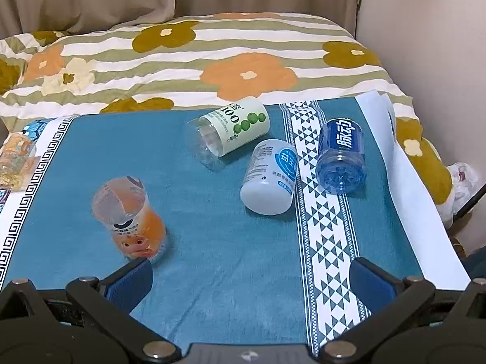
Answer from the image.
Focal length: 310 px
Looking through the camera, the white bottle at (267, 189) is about 33 centimetres away.
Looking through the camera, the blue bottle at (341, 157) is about 36 centimetres away.
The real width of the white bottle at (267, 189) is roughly 6 centimetres.
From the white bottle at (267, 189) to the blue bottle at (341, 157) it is 10 centimetres.
